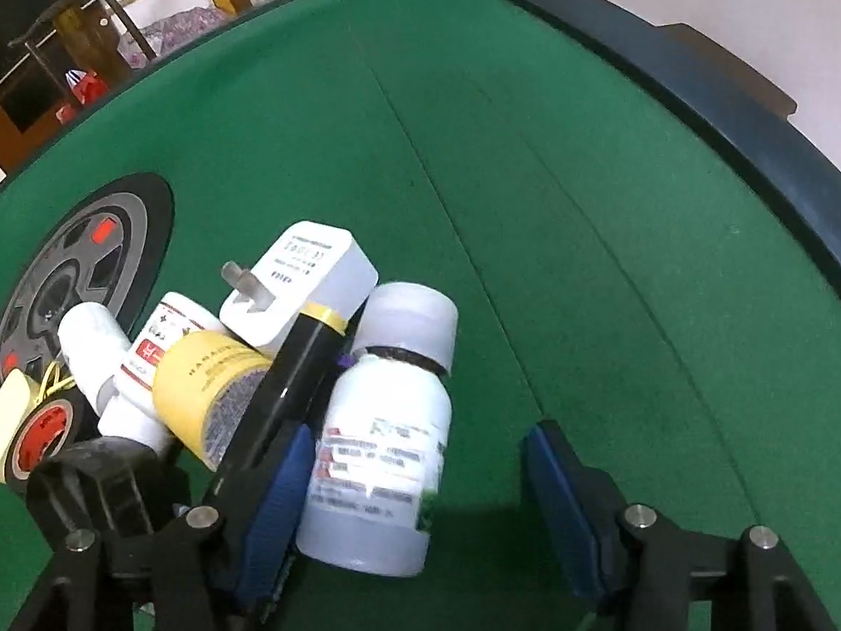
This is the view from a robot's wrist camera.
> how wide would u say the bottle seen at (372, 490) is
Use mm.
31 mm
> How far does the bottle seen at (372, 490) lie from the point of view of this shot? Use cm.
9.5 cm
